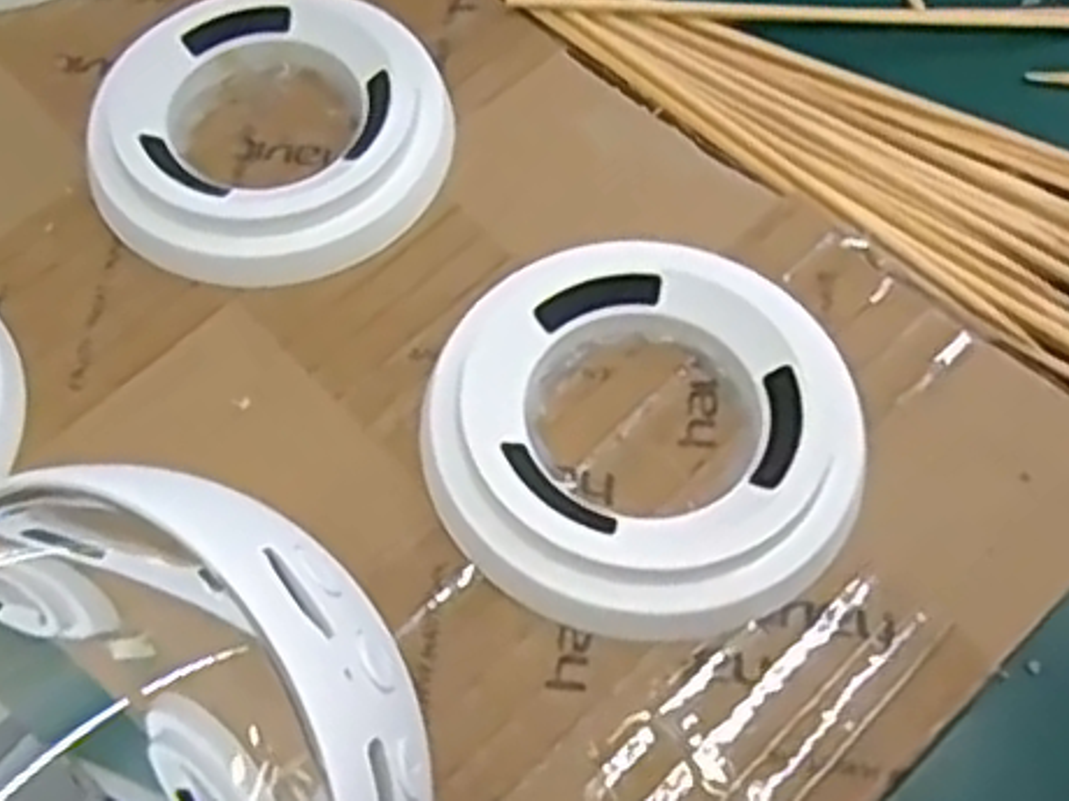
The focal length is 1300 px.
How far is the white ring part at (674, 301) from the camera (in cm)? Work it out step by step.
Endpoints: (418, 439), (865, 439)
Real size ≈ 7.5 cm
Size in pixels = 865 - 418 = 447 px
Distance from the camera = focal length * real size / size in pixels = 1300 * 7.5 / 447 = 21.8 cm
